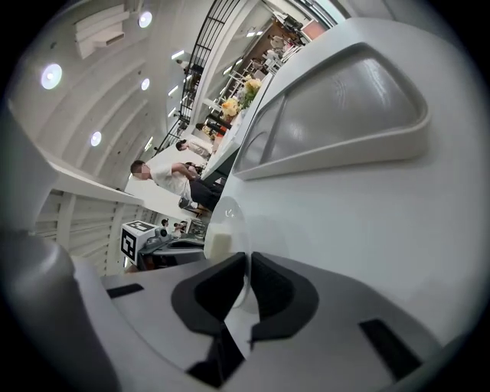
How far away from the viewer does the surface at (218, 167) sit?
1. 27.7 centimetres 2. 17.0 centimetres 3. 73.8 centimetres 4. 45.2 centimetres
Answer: 3
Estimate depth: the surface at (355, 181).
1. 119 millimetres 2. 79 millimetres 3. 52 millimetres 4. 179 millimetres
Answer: 2
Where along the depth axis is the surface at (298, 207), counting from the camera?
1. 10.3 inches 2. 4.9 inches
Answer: 2
